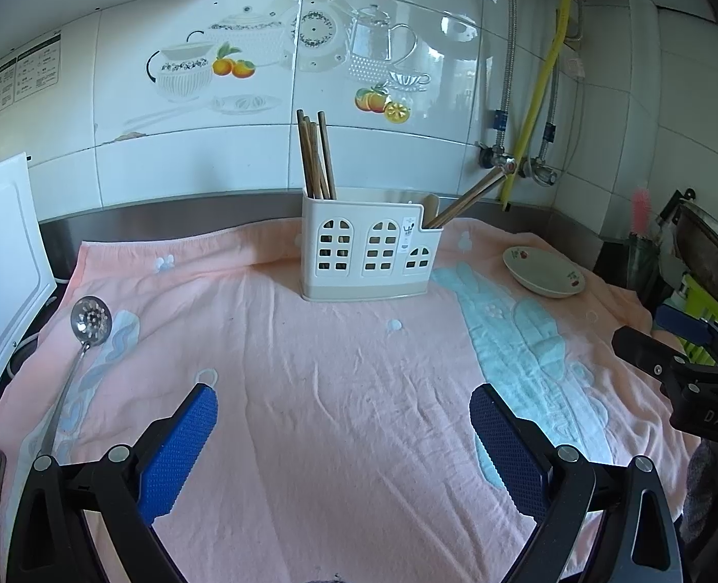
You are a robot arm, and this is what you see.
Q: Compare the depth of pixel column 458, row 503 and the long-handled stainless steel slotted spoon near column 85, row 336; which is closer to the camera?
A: pixel column 458, row 503
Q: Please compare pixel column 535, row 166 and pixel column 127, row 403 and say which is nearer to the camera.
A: pixel column 127, row 403
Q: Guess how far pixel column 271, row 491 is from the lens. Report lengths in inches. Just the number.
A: 7.9
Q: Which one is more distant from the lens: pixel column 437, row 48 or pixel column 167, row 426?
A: pixel column 437, row 48
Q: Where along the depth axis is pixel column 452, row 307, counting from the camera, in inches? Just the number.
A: 17.8
